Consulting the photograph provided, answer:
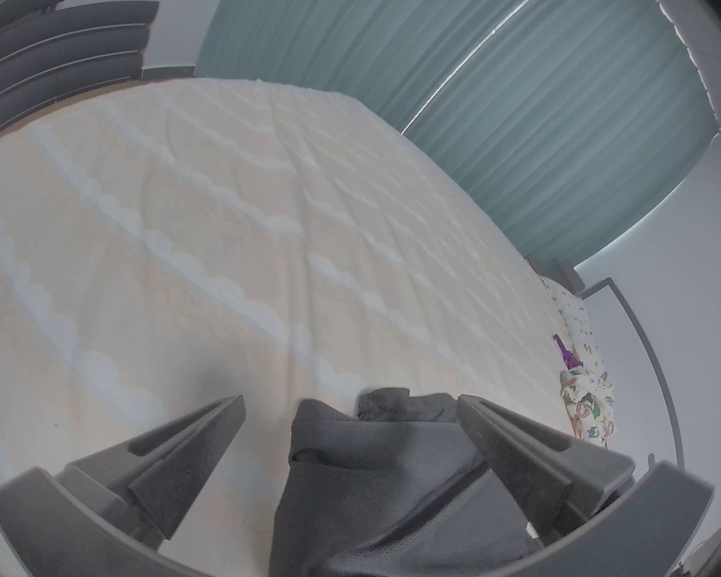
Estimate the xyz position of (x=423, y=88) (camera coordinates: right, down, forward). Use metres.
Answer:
(0.376, -1.138, 1.009)

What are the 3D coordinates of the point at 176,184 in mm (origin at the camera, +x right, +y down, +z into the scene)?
(-137, -79, 130)

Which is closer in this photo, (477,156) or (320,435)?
(320,435)

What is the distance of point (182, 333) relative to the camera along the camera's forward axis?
0.09m

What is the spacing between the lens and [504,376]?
0.28 m

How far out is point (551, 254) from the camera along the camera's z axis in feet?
4.92

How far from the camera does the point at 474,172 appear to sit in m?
1.27

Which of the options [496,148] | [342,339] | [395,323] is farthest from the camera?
[496,148]

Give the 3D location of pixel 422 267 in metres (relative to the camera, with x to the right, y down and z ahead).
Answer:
(0.078, -0.026, 0.278)

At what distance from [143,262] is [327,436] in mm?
140

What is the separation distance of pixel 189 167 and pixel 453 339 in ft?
1.00

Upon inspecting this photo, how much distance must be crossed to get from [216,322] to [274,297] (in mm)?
39

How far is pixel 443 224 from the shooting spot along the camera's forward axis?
0.44 m

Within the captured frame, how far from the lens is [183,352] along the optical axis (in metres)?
0.09

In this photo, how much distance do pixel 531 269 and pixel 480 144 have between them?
2.668ft

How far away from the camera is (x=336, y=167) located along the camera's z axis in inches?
11.56

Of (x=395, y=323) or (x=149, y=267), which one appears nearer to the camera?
(x=149, y=267)

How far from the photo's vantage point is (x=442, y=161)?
4.183 feet

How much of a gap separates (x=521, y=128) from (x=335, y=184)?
4.893ft

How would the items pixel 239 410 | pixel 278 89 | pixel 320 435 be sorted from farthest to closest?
pixel 278 89 → pixel 320 435 → pixel 239 410

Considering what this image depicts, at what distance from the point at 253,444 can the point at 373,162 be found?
457mm

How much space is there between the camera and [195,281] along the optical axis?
0.357 ft

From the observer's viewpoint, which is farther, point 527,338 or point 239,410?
point 527,338
